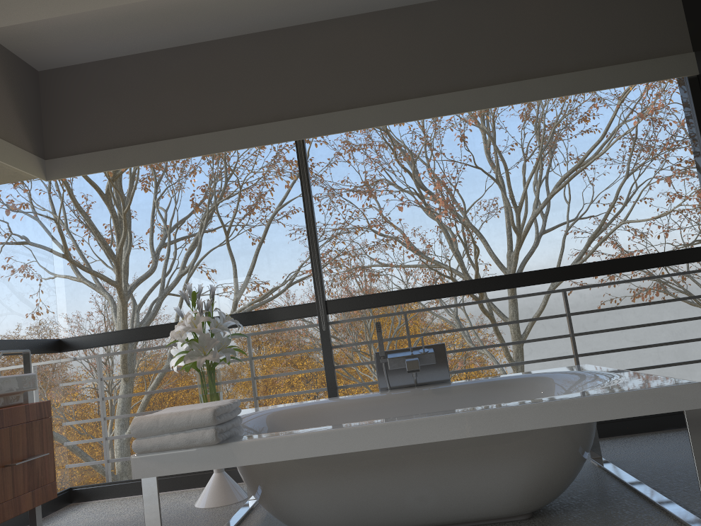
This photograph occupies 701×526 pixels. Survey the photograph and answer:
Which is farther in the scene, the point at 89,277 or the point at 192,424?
the point at 89,277

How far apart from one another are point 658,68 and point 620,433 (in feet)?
7.69

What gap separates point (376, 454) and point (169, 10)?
3070 millimetres

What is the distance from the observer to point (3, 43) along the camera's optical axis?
405 cm

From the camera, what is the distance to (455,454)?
7.63 ft

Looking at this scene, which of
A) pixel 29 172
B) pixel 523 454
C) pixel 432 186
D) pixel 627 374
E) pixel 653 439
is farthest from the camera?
pixel 432 186

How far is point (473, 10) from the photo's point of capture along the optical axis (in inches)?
167

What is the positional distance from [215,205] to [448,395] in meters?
13.6

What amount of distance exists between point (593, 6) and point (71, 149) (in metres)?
3.70

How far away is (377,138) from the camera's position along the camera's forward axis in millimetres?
6362

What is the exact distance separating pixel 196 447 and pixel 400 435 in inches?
28.0

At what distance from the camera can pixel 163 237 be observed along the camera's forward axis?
61.1 ft

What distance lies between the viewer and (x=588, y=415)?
2.08 m

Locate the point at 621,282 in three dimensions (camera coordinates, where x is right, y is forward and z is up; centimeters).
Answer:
(314, 728, -22)

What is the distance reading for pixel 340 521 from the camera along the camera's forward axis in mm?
2454

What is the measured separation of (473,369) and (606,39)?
3.93m

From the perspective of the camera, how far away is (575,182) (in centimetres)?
595

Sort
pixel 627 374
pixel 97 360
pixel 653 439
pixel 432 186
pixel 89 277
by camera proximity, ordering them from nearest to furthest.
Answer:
pixel 627 374 < pixel 653 439 < pixel 432 186 < pixel 89 277 < pixel 97 360

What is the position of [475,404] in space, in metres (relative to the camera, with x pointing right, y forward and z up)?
(0.64, 3.20, -0.72)

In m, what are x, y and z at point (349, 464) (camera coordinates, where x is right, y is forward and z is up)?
(-0.01, 2.35, -0.75)

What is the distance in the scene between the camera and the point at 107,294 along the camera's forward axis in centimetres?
1752

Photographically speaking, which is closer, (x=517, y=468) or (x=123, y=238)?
(x=517, y=468)

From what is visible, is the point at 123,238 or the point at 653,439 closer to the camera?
the point at 653,439
